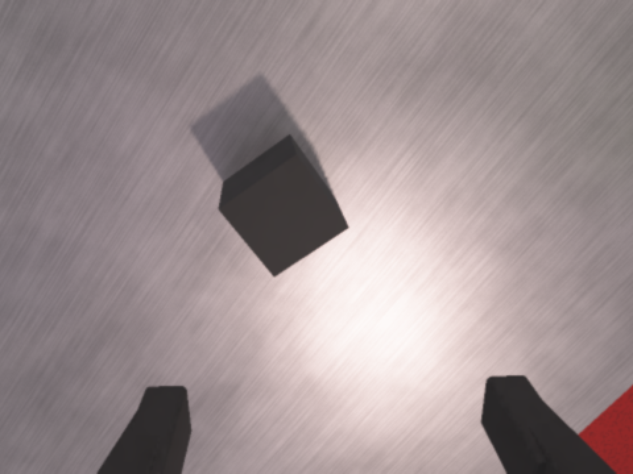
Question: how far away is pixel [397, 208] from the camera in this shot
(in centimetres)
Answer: About 27.4 centimetres.

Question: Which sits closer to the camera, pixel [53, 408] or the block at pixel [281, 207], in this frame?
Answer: The block at pixel [281, 207].

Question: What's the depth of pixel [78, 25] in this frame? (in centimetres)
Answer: About 22.4 centimetres.

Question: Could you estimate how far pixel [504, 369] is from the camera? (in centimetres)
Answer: About 32.3 centimetres.

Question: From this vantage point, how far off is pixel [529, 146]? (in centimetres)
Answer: About 26.9 centimetres.

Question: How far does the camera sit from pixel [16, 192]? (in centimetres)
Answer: About 24.9 centimetres.

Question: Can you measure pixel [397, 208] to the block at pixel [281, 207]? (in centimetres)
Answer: About 7.6 centimetres.

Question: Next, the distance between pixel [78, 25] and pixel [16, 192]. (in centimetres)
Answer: About 8.5 centimetres.

